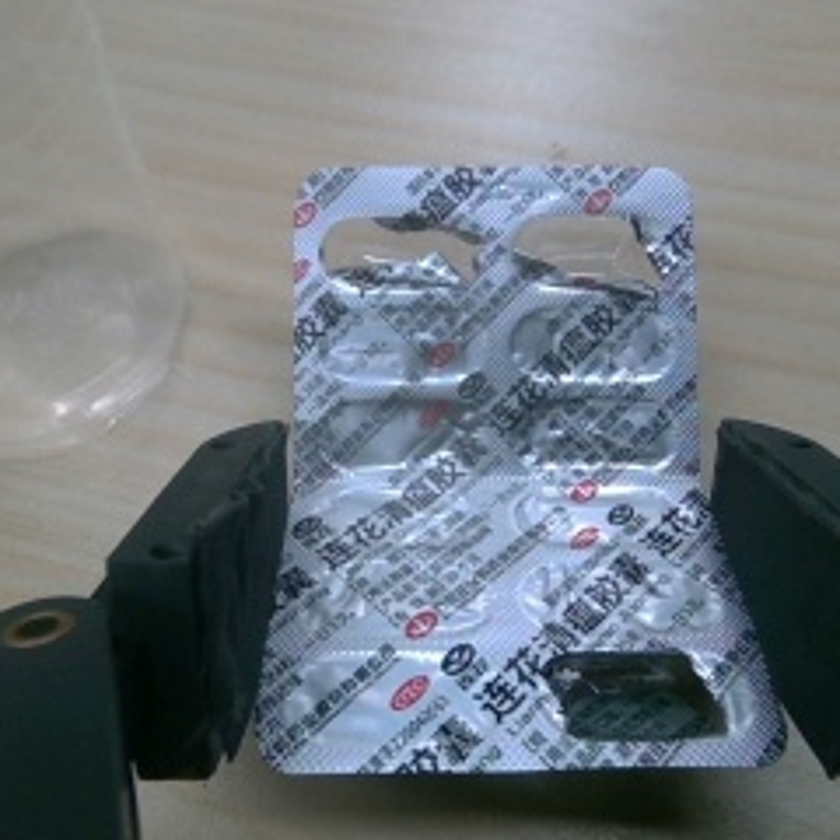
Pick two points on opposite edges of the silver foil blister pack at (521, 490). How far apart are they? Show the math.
Actual span ≈ 6.7 cm
Edges: (521, 169), (521, 768)
Span in pixels = 768 − 169 = 599 px
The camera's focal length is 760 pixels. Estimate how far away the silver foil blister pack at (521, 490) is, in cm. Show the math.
Depth = focal length × actual span / span in pixels = 760 × 6.7 / 599 = 8.5 cm
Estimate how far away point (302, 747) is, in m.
0.073
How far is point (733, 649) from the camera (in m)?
0.076
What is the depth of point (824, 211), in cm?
14.4
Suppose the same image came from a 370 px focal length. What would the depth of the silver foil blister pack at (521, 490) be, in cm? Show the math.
Depth = focal length × actual span / span in pixels = 370 × 6.7 / 599 = 4.1 cm
